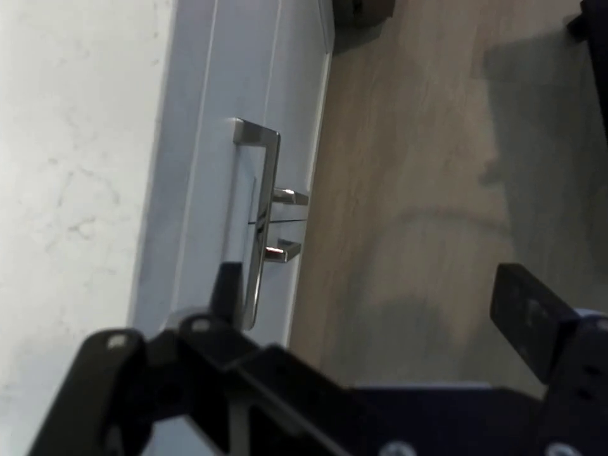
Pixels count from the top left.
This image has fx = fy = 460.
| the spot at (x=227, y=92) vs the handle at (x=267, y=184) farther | the handle at (x=267, y=184) |
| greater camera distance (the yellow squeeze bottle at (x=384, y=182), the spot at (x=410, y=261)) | not in view |
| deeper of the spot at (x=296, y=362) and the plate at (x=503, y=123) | plate not found |
